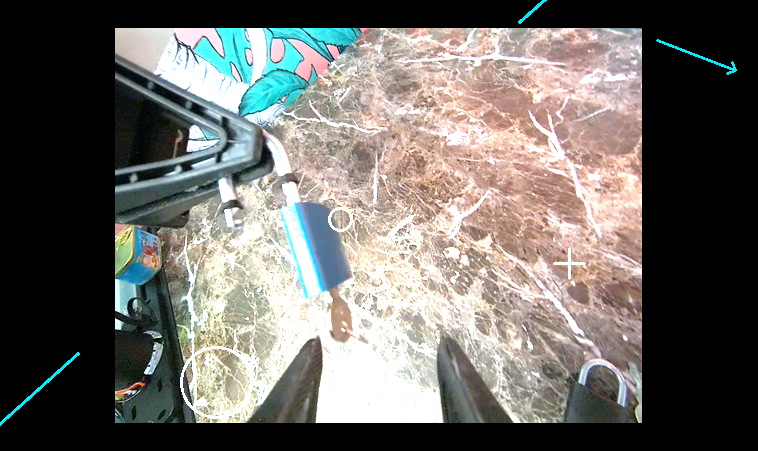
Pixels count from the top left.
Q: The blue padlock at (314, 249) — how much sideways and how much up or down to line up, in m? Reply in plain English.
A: The sideways and vertical offset from the gripper's axis to the blue padlock at (314, 249) is 0.022 metres to the left and 0.034 metres up.
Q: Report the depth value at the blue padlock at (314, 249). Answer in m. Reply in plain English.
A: Looking through the camera, the blue padlock at (314, 249) is about 0.092 metres away.
